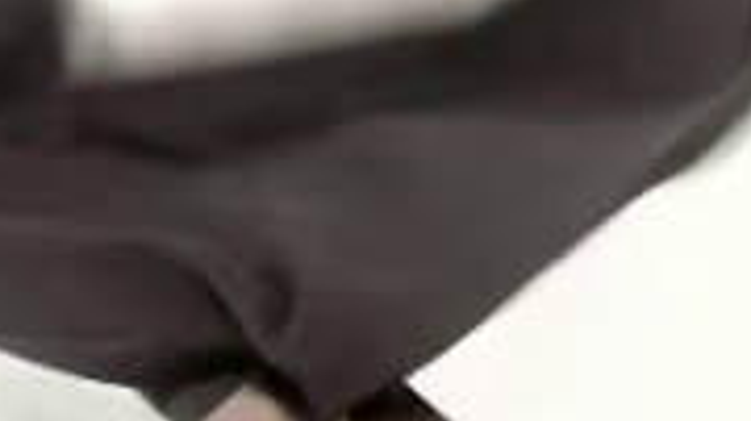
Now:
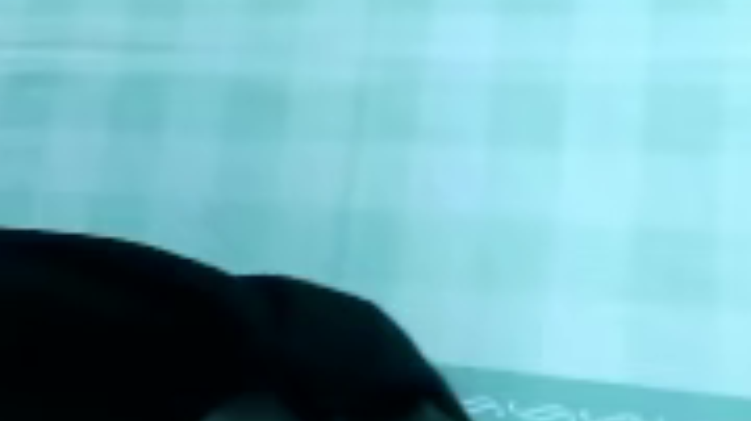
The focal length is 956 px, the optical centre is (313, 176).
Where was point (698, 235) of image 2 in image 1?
out of view
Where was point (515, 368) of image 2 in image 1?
out of view
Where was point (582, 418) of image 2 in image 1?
out of view
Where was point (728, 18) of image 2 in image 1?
out of view
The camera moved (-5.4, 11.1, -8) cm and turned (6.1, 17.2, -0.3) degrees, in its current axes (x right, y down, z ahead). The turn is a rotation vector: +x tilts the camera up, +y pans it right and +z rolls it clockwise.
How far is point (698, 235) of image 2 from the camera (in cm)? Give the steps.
Same point in image 1: out of view, so can't triangulate
Depth ≈ 48.0 cm
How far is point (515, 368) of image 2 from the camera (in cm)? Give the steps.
Same point in image 1: out of view, so can't triangulate
Depth ≈ 48.6 cm
